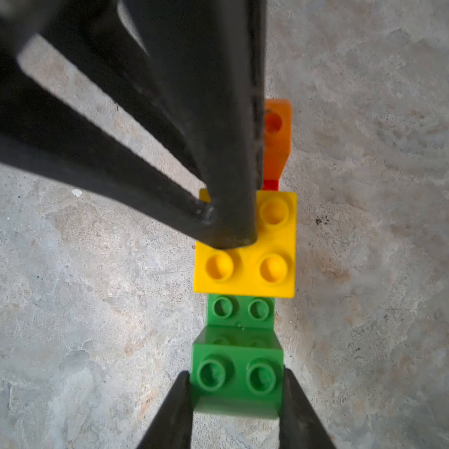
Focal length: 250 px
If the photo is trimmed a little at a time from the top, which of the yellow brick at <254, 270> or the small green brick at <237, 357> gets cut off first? The yellow brick.
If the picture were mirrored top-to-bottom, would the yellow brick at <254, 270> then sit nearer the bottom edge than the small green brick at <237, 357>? Yes.
